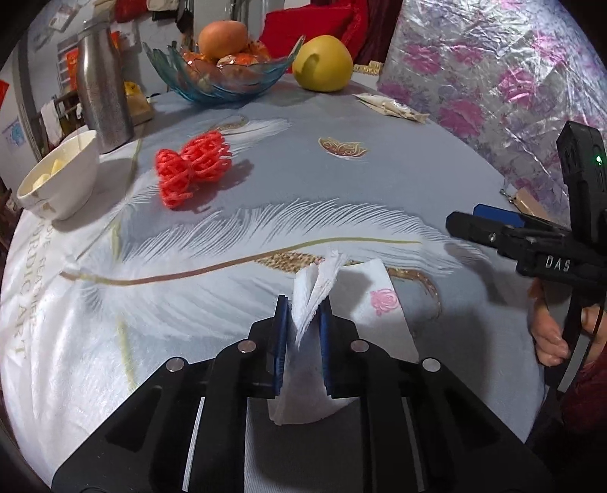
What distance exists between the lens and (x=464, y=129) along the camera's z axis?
451 mm

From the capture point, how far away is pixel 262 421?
92 millimetres

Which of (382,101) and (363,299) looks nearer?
(363,299)

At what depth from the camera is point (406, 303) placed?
0.471 ft

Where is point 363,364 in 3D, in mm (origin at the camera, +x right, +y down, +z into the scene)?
(20, 40, 68)

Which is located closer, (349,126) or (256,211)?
(256,211)

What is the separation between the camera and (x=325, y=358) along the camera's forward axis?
73 mm

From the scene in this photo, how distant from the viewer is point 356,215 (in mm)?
190

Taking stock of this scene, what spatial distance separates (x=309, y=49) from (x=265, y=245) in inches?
16.48

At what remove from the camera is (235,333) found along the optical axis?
12.0 centimetres

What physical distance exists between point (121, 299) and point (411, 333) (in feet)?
0.630

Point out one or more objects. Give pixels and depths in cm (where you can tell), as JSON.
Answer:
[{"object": "tablecloth", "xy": [342, 190], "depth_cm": 20.8}, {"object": "white bowl", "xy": [61, 178]}]

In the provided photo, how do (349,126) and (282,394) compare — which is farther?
(349,126)

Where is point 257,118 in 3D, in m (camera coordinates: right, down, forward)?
(-0.066, -0.174, 0.290)

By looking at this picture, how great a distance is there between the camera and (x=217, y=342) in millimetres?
115

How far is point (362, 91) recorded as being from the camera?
1.525 ft

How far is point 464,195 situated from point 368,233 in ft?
0.566

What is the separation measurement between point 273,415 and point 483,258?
0.724 feet
